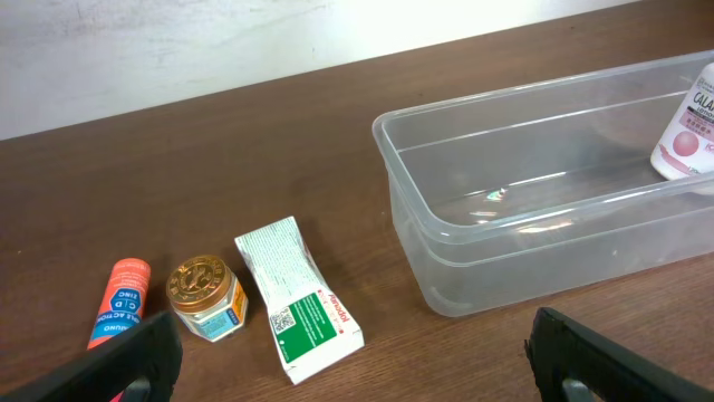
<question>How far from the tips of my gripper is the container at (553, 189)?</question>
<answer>309 millimetres</answer>
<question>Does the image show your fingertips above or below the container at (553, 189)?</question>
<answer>below</answer>
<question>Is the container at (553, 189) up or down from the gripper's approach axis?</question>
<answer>down</answer>
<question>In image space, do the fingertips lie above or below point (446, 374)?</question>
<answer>above</answer>
